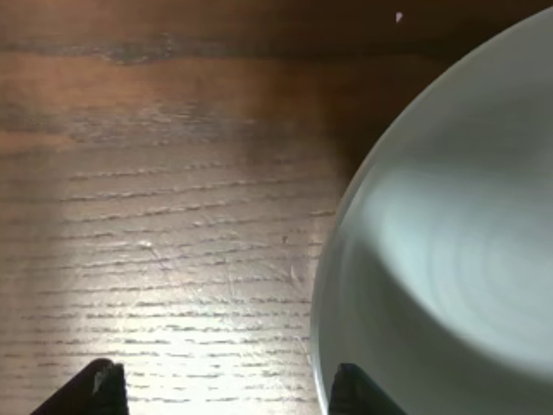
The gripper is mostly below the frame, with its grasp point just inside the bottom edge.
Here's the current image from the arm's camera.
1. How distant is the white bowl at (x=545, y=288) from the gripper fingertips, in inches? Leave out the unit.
3.7
